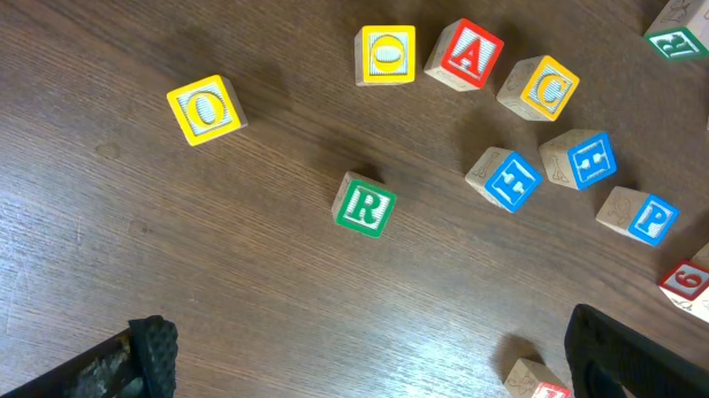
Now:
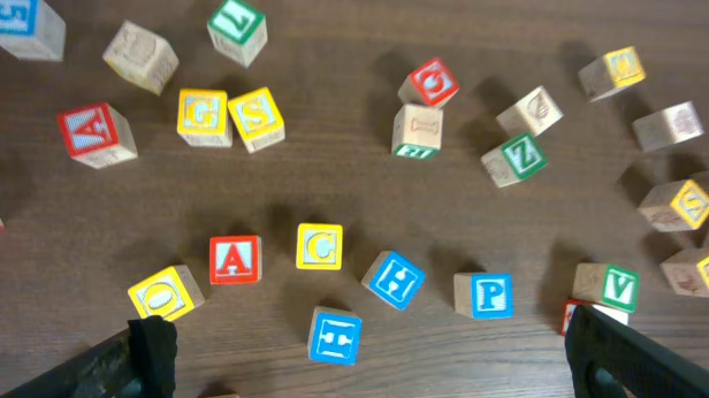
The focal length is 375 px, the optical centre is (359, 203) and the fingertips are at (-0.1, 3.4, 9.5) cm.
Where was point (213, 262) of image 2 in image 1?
[451, 46]
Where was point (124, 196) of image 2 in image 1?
out of view
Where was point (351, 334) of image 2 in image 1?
[527, 185]
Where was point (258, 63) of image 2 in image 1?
out of view
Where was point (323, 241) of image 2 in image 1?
[554, 85]
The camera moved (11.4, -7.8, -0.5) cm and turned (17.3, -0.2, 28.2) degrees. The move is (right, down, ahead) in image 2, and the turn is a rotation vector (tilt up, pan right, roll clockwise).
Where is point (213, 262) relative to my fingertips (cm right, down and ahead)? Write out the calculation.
Same point in image 1: (451, 46)
Lens distortion: small
Corrected for the turn = (451, 46) rotated by (-17.3, 0.2, -28.2) degrees = (392, 141)
Parallax in x = 392 - 213 = 179 px
Pixels from centre = 392 - 359 = 33 px
Depth = (focal length · move right - pixels from centre · move ahead) / parallax = (375 · 11.4 - 33 · (-0.5)) / 179 = (4275 - (-16.5)) / 179 = 4291.5 / 179 = 24.0 cm
Right of the camera = (x - centre x) · depth / focal length = (213 - 359) · 24.0 / 375 = -9.3 cm
Down from the camera = (y - centre y) · depth / focal length = (262 - 203) · 24.0 / 375 = 3.8 cm
From the fingertips = (right, down, depth) - fingertips = (-9.3, 3.8, 24.0) - (-0.1, 3.4, 9.5) = (-9.2, 0.4, 14.5) cm
Between the fingers? no
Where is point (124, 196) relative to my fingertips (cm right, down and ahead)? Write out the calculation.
Same point in image 1: out of view, so can't triangulate
Depth ≈ 26.4 cm
Right of the camera ≈ -16.7 cm
Down from the camera ≈ -0.5 cm
From the fingertips = (right, down, depth) - fingertips = (-16.7, -0.5, 26.4) - (-0.1, 3.4, 9.5) = (-16.6, -3.9, 16.9) cm
Between the fingers? no
